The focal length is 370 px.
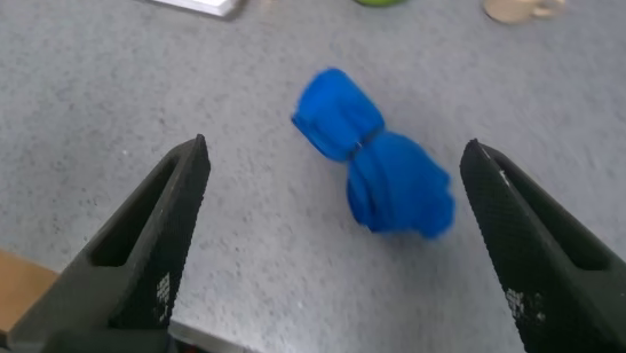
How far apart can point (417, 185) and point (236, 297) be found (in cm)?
18.3

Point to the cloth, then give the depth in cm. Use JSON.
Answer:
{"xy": [375, 151], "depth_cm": 31.0}

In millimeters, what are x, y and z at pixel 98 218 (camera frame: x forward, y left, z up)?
(356, 208, -40)

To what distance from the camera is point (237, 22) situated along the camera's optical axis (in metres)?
0.42

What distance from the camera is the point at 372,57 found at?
1.294 ft

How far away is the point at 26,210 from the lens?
0.36 m

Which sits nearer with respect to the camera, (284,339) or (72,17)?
(284,339)

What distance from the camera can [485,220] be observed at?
0.357ft

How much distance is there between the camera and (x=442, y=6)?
1.347 ft

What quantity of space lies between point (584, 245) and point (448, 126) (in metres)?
0.30

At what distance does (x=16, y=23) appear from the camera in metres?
0.44

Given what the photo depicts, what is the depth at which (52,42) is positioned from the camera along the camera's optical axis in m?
0.42

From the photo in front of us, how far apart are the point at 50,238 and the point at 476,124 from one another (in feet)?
1.41

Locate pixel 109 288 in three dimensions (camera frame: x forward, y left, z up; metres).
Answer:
(0.067, 0.037, -0.020)

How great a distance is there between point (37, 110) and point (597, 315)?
494mm

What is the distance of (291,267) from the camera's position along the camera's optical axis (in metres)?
0.33

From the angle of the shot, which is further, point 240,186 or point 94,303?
point 240,186

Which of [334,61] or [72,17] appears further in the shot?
[72,17]
